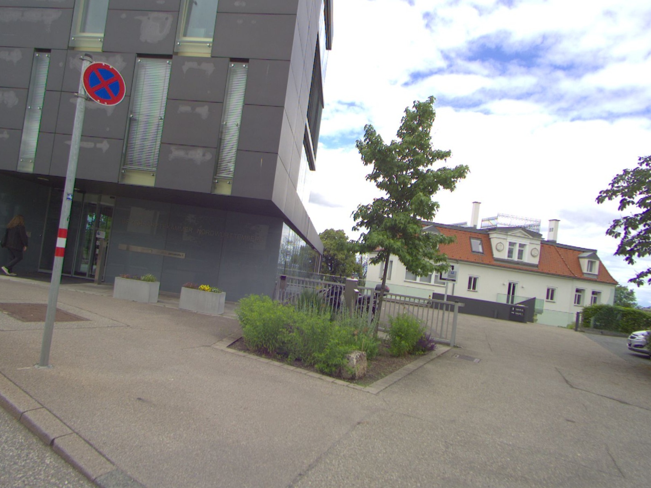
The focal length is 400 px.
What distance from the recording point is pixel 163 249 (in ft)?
41.9

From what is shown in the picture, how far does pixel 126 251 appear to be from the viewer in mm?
12810

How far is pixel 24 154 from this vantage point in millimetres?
10405

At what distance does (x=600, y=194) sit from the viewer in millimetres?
10360

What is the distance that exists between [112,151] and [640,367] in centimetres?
1498

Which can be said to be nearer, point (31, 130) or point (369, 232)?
point (369, 232)

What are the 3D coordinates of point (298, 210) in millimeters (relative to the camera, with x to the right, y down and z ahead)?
(-1027, -1215, 15123)

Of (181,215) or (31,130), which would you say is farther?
(181,215)

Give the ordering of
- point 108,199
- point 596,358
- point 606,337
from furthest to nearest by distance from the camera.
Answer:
point 606,337, point 108,199, point 596,358

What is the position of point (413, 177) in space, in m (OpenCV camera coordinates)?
(1.96, -1.44, 9.20)

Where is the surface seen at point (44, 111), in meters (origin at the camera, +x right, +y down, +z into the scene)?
(-7.34, -3.33, 10.22)

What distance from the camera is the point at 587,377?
8.79 meters

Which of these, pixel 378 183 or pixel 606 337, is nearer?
pixel 378 183

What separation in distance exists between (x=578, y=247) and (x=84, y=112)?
4578cm

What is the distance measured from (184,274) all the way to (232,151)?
16.2 ft

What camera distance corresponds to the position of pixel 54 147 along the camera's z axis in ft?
33.2

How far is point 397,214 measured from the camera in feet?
29.1

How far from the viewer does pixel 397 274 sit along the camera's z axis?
3523cm

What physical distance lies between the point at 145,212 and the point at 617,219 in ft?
44.3

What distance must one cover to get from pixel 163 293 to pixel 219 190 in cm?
451

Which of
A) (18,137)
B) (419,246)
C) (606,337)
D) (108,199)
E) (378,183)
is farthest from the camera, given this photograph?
(606,337)

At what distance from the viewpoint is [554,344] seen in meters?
14.5

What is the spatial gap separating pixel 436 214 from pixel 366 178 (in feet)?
7.44
